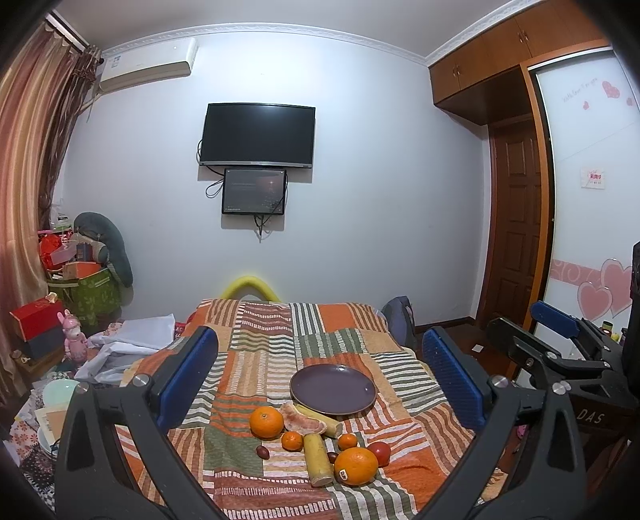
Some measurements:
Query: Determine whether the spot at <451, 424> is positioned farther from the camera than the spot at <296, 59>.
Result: no
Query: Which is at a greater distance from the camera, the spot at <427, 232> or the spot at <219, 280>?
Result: the spot at <427, 232>
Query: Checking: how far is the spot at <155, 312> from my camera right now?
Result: roughly 1.44 metres
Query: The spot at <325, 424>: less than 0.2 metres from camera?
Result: no
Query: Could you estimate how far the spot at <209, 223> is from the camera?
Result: roughly 1.45 metres
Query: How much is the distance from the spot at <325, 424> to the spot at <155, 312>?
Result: roughly 1.61 metres
